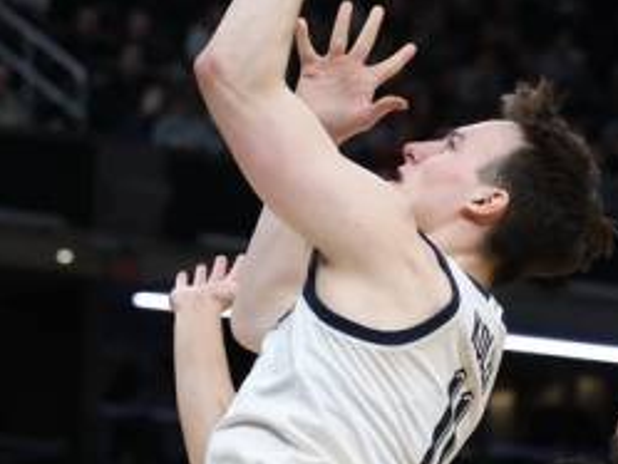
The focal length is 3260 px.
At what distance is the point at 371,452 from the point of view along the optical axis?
16.6 ft

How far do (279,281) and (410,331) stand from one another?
58 cm

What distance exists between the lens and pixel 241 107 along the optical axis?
5.06 m

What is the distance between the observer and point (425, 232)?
532cm

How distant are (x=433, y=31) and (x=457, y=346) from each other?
2135 cm

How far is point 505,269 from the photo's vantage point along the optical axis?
5315mm

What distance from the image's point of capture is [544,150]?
209 inches

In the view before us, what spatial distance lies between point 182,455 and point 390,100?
59.2 feet

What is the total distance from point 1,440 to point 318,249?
17249mm

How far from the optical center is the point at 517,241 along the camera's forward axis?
531 cm

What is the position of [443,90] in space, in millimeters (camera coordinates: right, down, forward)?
(1023, -1080, 24868)

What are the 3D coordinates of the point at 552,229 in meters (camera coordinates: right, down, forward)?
(0.40, 0.00, 5.30)

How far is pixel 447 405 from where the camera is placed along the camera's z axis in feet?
17.0

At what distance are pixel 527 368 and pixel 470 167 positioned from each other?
76.8 feet

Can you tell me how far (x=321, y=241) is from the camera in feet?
16.6

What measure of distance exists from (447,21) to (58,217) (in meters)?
5.31

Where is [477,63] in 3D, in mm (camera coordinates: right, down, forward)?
(1334, -1333, 25736)

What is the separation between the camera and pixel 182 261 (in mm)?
23516
